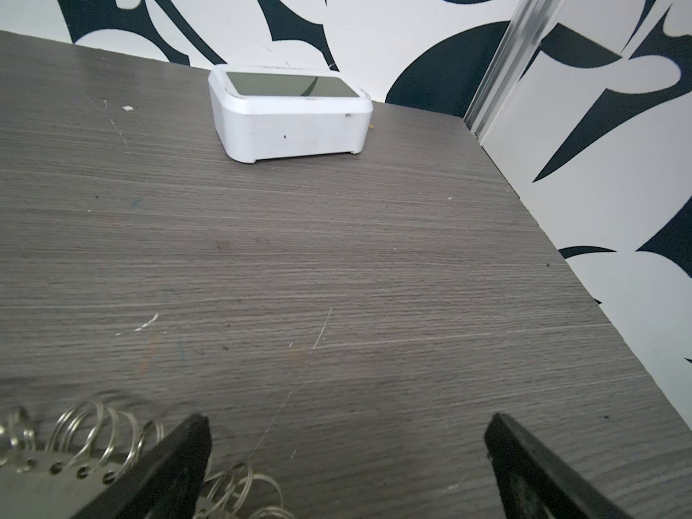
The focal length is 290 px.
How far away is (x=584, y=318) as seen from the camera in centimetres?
23.0

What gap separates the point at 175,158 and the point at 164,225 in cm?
7.3

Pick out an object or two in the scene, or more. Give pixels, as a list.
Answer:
- rings (89, 431)

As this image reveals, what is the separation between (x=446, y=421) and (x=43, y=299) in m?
0.218

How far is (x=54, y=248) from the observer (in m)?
0.170

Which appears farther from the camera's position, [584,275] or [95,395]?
[584,275]

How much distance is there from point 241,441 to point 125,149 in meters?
0.228

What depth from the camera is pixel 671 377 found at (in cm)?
24.6

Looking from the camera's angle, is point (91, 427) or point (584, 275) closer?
point (91, 427)

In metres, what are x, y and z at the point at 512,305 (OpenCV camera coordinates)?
(0.129, 0.034, 0.222)

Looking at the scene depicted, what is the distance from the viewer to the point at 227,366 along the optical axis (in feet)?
0.492

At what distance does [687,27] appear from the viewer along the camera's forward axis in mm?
247

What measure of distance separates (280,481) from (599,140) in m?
0.411

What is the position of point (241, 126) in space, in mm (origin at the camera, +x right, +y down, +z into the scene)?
(-81, -97, 228)

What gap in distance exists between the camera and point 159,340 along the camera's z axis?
0.151 metres

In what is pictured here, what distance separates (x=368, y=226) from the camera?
0.240 meters

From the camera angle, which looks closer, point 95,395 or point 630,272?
point 95,395

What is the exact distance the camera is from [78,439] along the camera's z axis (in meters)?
0.120
